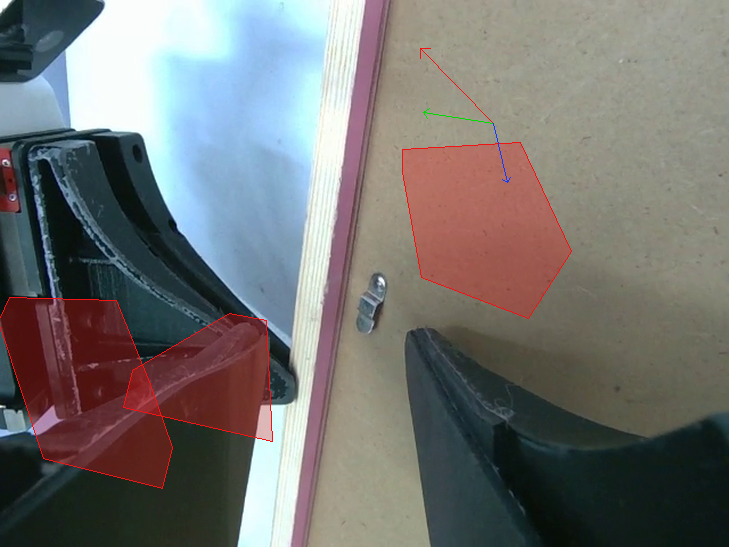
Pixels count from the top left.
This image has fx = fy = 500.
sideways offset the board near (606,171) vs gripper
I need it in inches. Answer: 2.5 in to the right.
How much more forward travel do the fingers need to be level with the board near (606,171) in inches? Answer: Roughly 0.3 in ahead of the tips.
